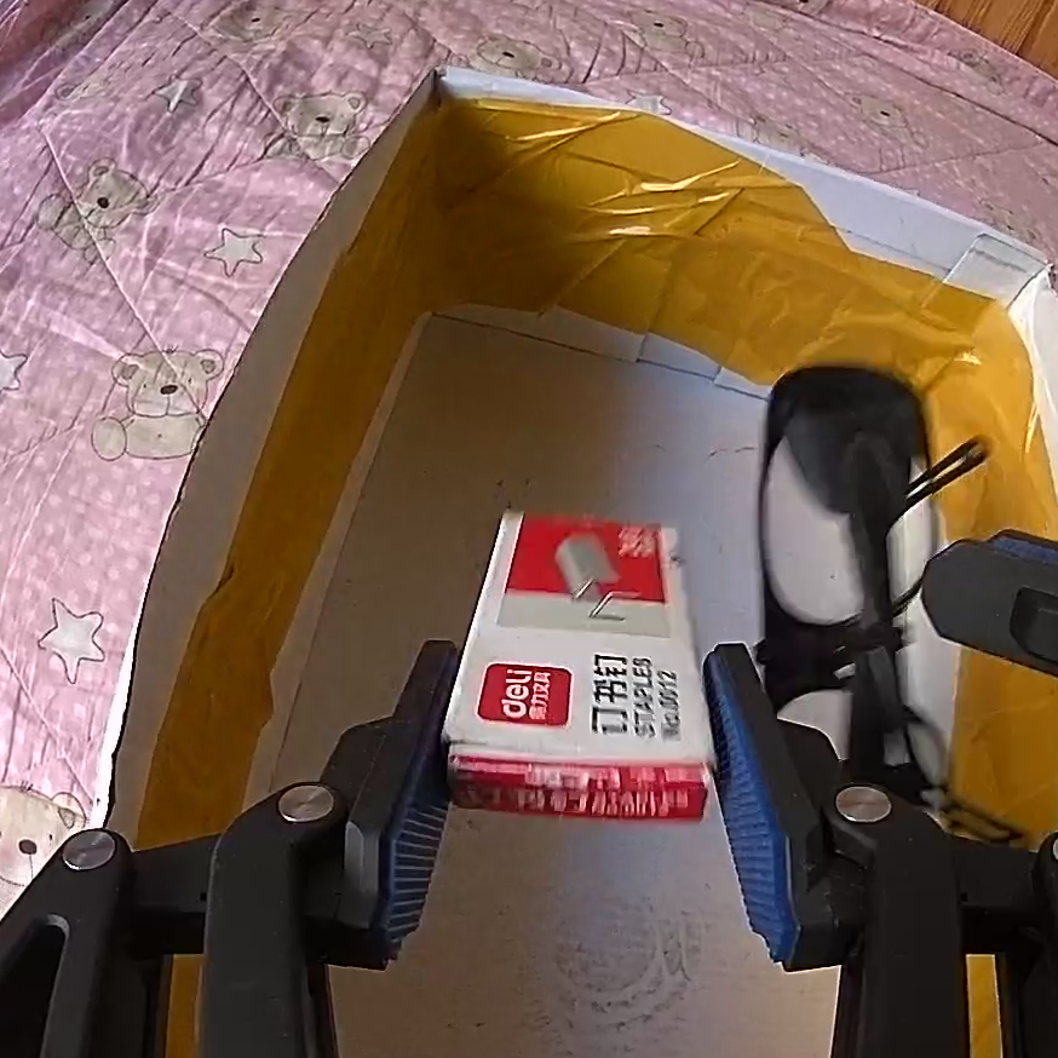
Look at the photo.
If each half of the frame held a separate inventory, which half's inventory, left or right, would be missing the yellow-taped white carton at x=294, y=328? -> right
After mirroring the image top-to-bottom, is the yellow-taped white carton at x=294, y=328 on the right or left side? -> left
